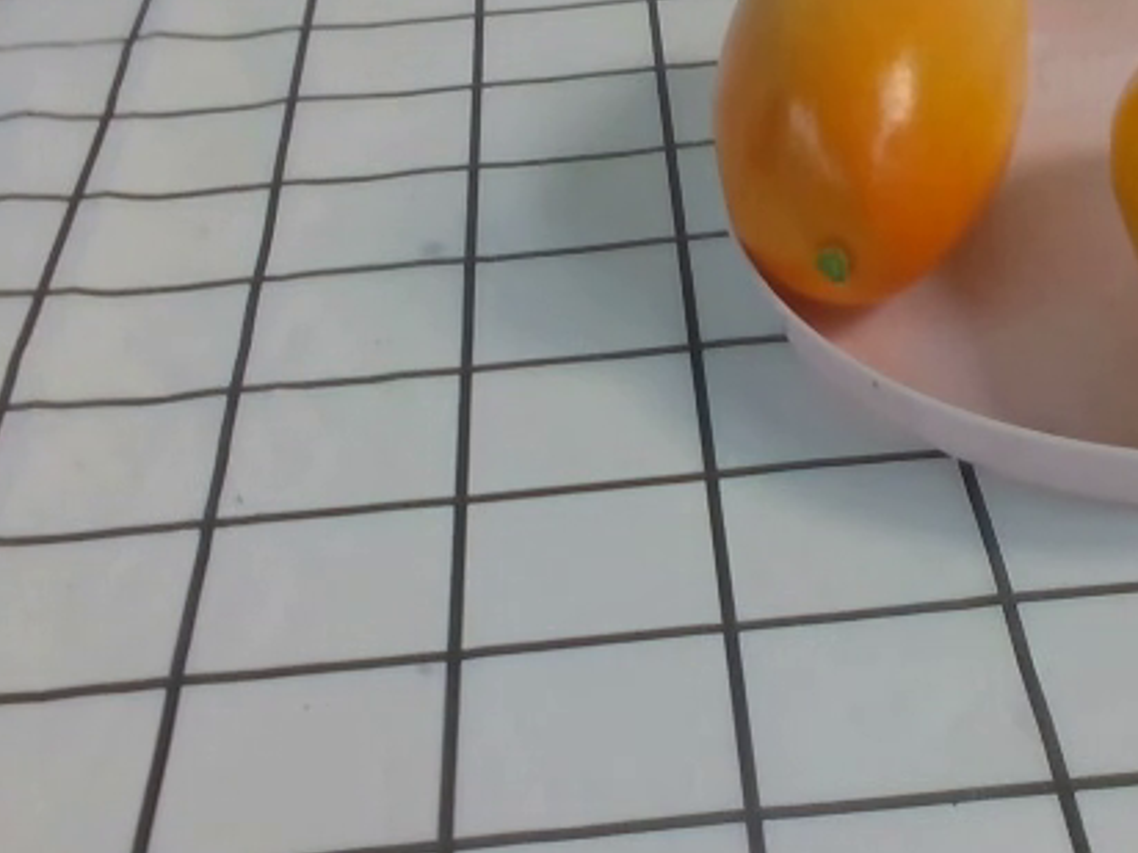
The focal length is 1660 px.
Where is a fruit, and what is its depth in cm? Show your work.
Position in the image: (874, 67)
Opposite edges: (723, 56), (1022, 91)
Span in pixels = sqrt((1022 - 723)**2 + (91 - 56)**2) = 301 px
Physical span ~ 6.0 cm
Depth = focal length * physical span / span in pixels = 1660 * 6.0 / 301 = 33.1 cm
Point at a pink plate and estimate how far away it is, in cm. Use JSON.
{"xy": [1020, 357], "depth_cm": 33.4}
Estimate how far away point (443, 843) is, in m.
0.26
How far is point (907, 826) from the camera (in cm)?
25.7
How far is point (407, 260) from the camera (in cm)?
38.0
